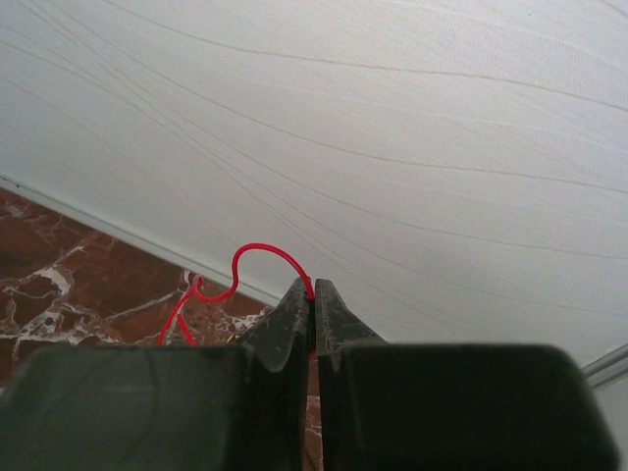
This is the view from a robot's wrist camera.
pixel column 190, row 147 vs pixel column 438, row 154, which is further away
pixel column 190, row 147
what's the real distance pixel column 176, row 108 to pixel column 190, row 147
around 5.9 cm
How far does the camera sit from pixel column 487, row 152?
around 45.9 cm
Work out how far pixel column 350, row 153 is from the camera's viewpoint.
around 50.3 cm
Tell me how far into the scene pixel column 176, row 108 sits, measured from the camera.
around 52.6 cm
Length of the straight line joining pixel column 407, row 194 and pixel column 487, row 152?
around 11.1 cm
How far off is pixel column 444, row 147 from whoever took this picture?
around 46.8 cm
